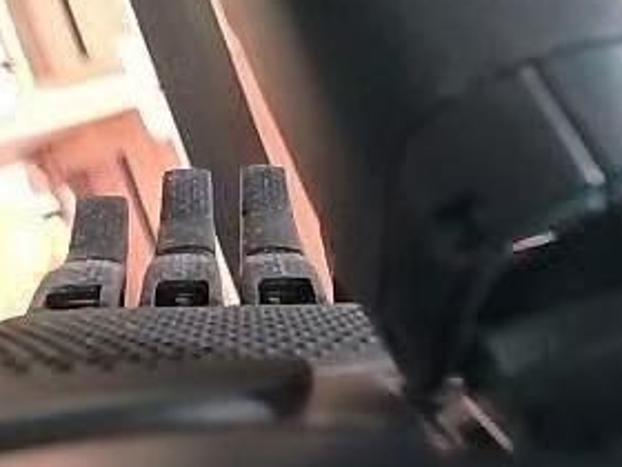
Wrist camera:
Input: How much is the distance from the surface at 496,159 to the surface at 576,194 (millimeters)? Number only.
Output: 6
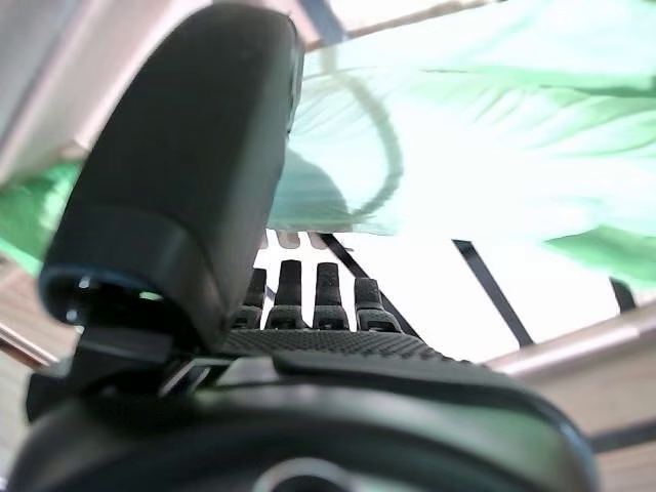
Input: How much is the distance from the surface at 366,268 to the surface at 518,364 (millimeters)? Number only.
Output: 162
